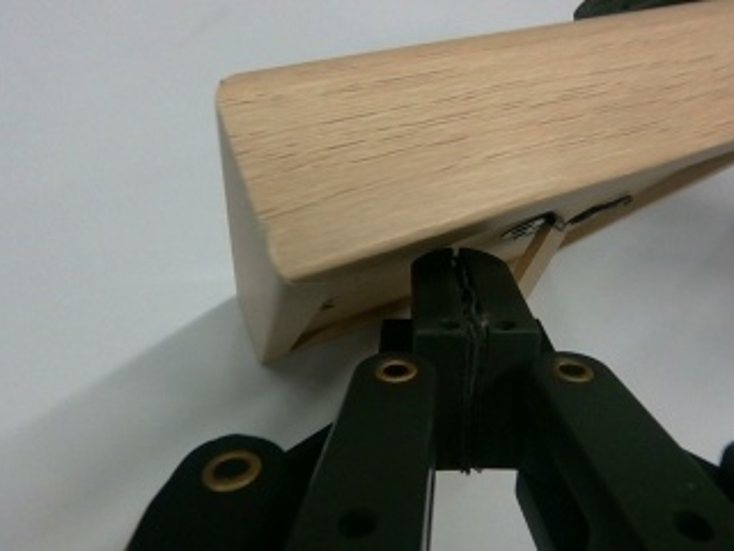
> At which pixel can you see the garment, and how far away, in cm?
Not visible
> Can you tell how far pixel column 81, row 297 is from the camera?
18.4 cm
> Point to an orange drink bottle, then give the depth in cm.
Orange drink bottle not visible
